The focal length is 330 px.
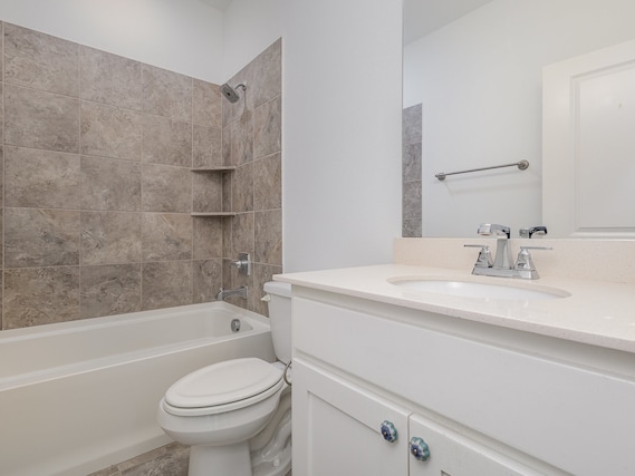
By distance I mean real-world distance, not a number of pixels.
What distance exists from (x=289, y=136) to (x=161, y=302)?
1.35 m

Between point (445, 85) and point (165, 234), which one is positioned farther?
point (165, 234)

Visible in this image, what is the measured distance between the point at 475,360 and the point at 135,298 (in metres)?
2.07

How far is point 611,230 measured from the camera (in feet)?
2.69

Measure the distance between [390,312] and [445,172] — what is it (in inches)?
27.7

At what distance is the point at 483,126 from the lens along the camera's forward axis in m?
1.07

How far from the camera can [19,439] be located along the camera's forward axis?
122cm

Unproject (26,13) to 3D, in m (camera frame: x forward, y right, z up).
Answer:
(1.71, -1.54, 1.18)

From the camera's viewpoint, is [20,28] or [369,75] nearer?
[369,75]

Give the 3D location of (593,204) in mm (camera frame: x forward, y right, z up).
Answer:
(853, 713, 87)

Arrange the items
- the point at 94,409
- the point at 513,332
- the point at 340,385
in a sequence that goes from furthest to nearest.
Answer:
the point at 94,409, the point at 340,385, the point at 513,332

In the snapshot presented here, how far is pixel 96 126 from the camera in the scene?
1.91 m

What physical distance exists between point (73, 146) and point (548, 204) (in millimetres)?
2274

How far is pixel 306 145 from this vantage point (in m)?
1.69

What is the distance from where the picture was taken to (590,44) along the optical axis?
0.86 meters

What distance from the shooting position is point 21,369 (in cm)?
165

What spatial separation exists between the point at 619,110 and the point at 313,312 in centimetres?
91

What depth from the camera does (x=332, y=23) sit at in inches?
59.8

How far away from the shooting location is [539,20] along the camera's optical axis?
0.95 m

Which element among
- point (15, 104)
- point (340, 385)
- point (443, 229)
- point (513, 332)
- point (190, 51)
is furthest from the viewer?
point (190, 51)

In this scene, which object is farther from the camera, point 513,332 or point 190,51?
point 190,51

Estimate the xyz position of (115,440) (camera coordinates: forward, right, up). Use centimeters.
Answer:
(141, -88, -88)

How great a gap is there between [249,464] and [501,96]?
1554 mm
